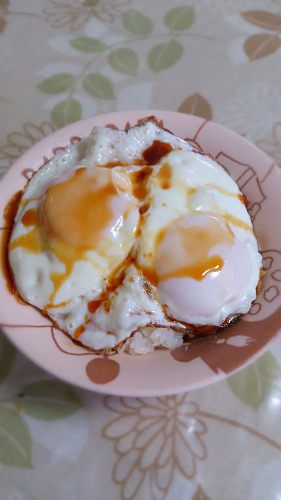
Tell me the distance between the camera and the pale yolk at [199, 268]. Reply in plain English.
=> 9.1 inches from the camera.
Would you say point [45, 401] or point [219, 108] is farther from the camera? Reply in plain English.
=> That's point [219, 108].
what is distance of the fried egg at [132, 239] to the camera
Reply in plain English.
=> About 9.5 inches.
How far are the pale yolk at [199, 268] and point [164, 299] from each other? Reply in plain English.
=> Looks like 1.0 inches.
What's the spatial distance between point [45, 401] and the fried egg at [132, 239]? Reply in plain English.
=> About 4.2 inches.
Point [22, 393]: more than 7 inches from the lens or not? Reply YES or NO.
=> YES
How far does point [164, 299] lie from the point of view of this shot? Reply in plain English.
=> Close to 9.3 inches.
